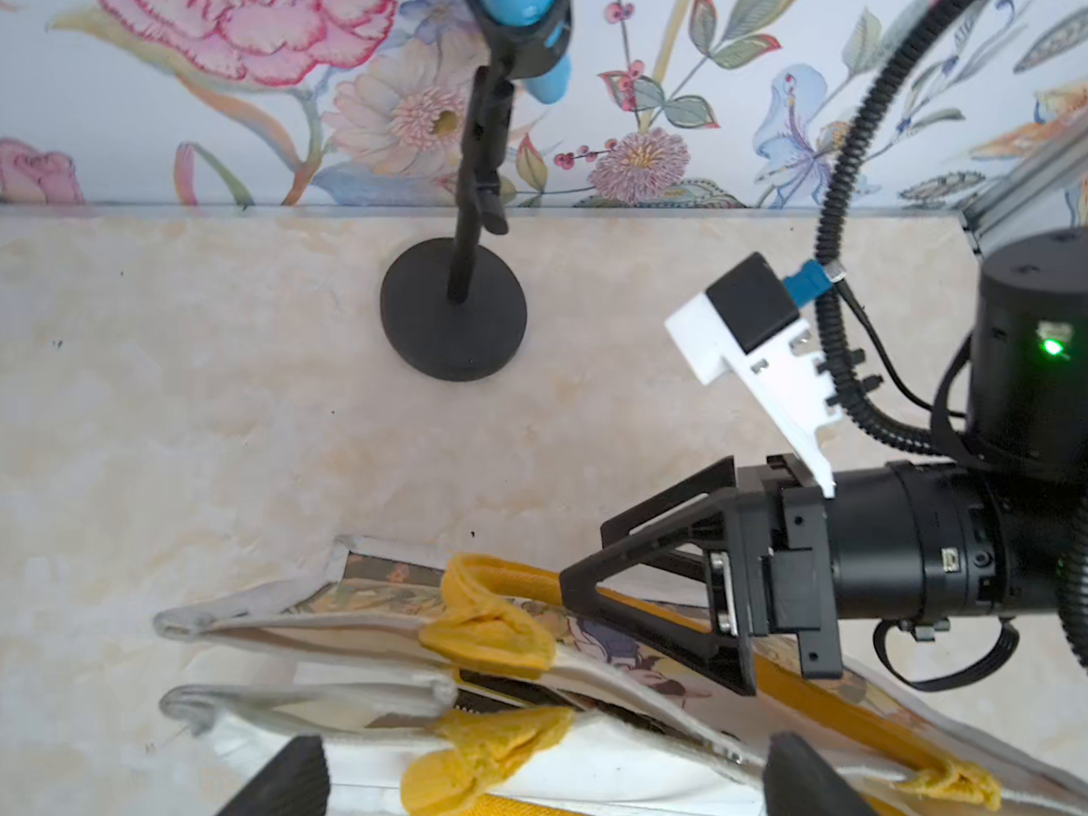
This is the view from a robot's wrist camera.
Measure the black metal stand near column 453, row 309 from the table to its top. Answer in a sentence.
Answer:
Its top is 18.7 centimetres up.
